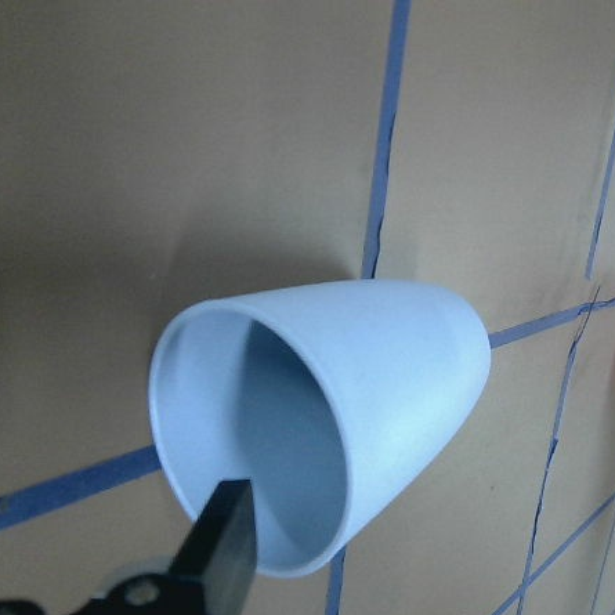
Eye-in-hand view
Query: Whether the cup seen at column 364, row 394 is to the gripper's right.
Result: Nope.
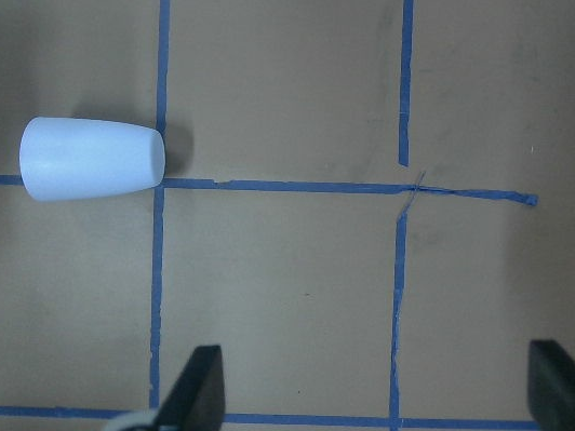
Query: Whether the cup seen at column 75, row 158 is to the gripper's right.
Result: Nope.
